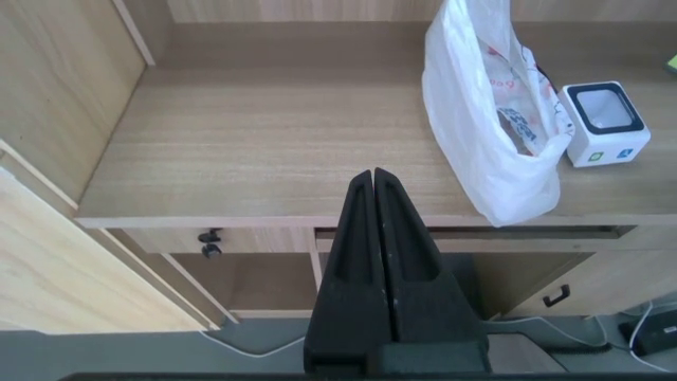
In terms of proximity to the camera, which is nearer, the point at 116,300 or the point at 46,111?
the point at 46,111

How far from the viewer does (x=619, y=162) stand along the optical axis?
50.5cm

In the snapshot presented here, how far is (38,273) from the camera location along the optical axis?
63.1 centimetres

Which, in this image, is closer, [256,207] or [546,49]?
[256,207]

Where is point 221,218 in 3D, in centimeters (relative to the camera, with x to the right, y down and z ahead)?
(-15.0, 2.7, 45.5)

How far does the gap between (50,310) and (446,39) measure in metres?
1.033

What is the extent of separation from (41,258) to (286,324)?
2.132ft

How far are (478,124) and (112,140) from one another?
522 millimetres

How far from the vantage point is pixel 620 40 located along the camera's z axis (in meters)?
0.690

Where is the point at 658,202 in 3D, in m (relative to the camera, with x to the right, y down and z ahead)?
(0.444, 0.006, 0.477)

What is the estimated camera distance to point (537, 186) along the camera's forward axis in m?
0.386

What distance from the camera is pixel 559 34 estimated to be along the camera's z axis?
70.1 cm

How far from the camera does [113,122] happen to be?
544 millimetres

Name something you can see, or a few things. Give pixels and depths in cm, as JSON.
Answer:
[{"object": "bag", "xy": [492, 106], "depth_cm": 40.2}, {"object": "scanner", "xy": [603, 121], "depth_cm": 48.2}]

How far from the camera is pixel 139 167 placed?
0.501m

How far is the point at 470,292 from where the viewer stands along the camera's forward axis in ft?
3.609

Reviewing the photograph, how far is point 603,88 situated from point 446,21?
0.833 feet
